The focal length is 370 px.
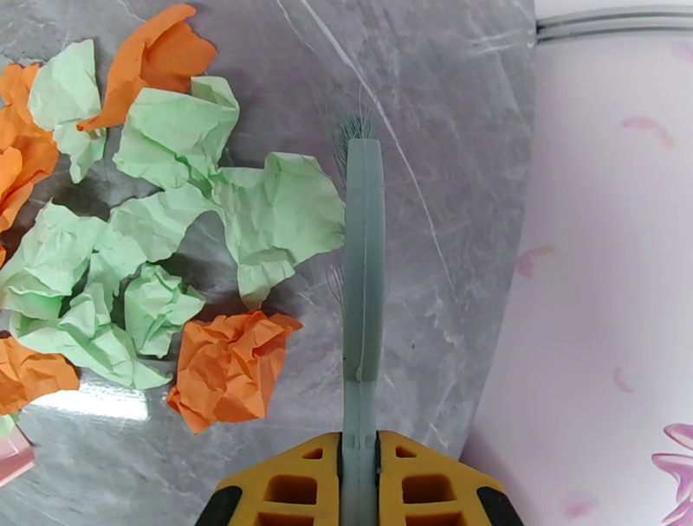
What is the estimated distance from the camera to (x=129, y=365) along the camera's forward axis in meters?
0.15

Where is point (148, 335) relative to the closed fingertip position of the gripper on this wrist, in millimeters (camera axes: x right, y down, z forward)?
(-112, -11, 78)

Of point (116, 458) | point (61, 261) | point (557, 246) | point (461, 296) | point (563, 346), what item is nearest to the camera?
point (61, 261)

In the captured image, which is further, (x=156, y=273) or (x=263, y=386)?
(x=263, y=386)

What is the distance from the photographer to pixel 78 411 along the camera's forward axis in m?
0.16

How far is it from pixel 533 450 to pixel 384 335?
0.929 feet

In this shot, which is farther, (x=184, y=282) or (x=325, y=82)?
(x=325, y=82)

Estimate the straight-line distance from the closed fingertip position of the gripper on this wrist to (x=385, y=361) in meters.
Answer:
0.20

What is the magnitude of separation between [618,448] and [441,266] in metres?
0.31

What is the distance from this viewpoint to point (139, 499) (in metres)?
0.18

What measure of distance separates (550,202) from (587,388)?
235 mm

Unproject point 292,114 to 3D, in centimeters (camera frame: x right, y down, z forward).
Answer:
(-3.9, -9.2, 21.1)

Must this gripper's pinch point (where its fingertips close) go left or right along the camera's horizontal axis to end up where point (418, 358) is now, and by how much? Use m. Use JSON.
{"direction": "right", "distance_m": 0.052}

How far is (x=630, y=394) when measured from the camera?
0.967 ft

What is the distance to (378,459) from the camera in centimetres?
7.6

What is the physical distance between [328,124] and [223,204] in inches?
3.55

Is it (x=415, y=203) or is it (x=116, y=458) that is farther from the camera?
(x=415, y=203)

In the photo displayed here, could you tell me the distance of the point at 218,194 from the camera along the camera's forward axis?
0.18m

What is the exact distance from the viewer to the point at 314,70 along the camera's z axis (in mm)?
213

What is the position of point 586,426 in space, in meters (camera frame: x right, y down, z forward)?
(0.271, 0.192, 0.329)

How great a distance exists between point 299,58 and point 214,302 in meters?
0.16

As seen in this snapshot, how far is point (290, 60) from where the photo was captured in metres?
0.20

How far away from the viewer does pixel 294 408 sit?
0.803 ft

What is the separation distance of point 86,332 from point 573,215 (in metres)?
0.48

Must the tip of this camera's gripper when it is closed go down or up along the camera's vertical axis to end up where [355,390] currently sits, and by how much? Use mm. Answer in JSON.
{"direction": "up", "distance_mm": 21}

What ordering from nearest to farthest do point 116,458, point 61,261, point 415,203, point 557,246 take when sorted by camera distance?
point 61,261 < point 116,458 < point 415,203 < point 557,246

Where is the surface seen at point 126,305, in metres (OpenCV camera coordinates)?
(-0.123, 0.022, 0.165)
